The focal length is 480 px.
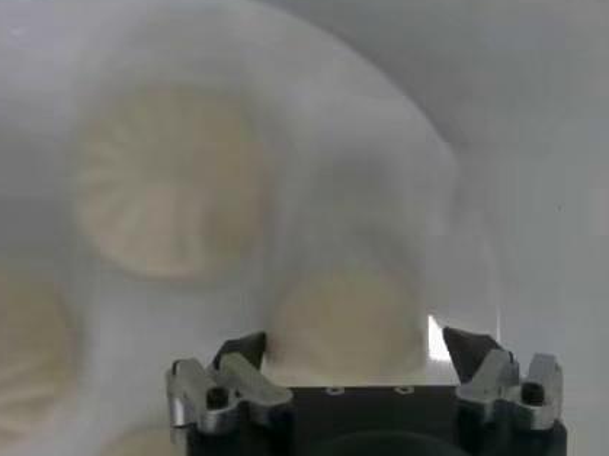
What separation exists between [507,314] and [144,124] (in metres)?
0.217

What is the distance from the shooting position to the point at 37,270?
8.27 inches

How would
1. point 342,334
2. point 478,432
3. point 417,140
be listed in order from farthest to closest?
point 342,334
point 417,140
point 478,432

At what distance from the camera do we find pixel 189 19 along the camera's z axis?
20.1 cm

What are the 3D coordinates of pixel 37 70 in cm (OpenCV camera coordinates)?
(-10.4, -6.2, 19.6)

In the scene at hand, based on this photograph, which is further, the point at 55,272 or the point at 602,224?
the point at 602,224

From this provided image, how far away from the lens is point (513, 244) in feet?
0.886

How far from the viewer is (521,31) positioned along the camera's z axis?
26.3 cm

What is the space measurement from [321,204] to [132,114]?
0.305 ft

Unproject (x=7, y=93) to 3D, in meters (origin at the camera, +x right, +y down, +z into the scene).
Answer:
(-0.115, -0.052, 0.195)

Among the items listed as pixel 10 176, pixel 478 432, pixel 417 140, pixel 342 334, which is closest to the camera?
pixel 478 432

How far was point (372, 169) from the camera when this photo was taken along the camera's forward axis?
0.761 feet

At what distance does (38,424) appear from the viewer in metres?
0.214

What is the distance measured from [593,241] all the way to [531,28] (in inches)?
5.25

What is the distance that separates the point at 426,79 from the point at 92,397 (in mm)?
223

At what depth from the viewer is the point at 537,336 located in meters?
0.278

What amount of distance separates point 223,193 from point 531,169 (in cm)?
17.5

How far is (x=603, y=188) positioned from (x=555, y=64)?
81mm

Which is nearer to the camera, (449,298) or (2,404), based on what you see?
(2,404)

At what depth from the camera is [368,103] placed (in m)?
0.221

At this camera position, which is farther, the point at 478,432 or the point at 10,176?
the point at 10,176

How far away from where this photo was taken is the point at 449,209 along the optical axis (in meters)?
0.239

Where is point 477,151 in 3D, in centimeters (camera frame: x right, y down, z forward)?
(9.6, -4.2, 26.1)
